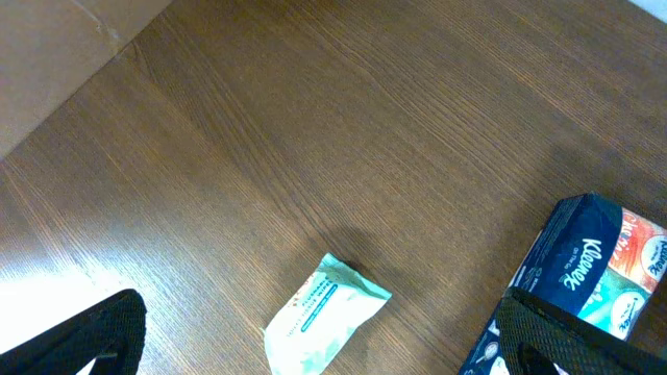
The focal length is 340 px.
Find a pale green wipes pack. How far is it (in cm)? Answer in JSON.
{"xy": [337, 300], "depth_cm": 28.8}
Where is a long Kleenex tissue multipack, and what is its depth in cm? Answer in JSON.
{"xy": [591, 269], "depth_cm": 25.8}
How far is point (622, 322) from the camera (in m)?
0.25
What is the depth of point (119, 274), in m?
0.36
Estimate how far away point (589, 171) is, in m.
0.33
